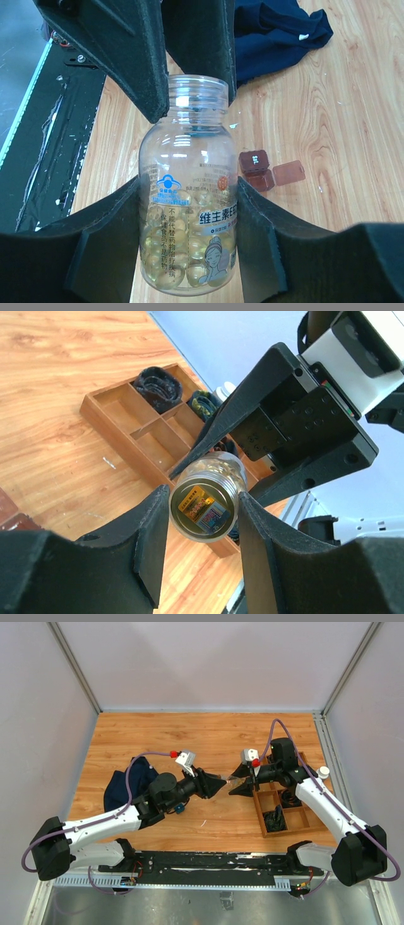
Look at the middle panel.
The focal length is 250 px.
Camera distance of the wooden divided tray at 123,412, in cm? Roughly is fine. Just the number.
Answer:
46
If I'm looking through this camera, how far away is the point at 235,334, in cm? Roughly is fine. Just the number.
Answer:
68
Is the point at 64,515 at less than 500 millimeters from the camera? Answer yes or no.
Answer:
yes
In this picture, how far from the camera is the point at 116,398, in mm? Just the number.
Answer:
450
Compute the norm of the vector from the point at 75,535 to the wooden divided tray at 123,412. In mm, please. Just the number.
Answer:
238
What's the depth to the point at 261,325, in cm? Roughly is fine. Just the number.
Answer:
63
